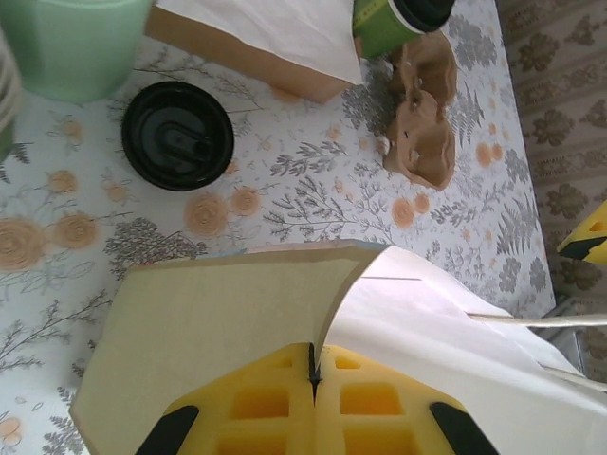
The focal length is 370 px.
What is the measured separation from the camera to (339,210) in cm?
43.2

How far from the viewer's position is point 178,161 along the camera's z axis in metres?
0.32

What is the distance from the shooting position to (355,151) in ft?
1.48

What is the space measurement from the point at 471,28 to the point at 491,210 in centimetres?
30.3

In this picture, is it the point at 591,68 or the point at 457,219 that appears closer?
the point at 457,219

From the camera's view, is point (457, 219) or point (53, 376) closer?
point (53, 376)

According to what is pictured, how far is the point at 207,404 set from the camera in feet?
0.21

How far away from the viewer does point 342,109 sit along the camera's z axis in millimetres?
445

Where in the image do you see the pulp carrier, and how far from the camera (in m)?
(422, 114), 0.458 m

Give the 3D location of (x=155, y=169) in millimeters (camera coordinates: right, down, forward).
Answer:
(-123, -48, 299)

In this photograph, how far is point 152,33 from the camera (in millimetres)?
324

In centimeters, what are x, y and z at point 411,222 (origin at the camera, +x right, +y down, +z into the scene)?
(14.0, -0.8, 49.5)

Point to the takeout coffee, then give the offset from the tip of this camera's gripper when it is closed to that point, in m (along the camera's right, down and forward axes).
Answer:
[394, 21], offset (0.089, -0.250, 0.289)

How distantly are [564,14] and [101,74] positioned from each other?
74.4 cm

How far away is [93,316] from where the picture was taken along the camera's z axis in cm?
29.3

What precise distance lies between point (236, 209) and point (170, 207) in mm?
63

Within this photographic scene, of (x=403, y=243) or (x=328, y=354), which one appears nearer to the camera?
(x=328, y=354)

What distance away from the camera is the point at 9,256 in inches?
10.52

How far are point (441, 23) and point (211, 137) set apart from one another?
0.26 metres
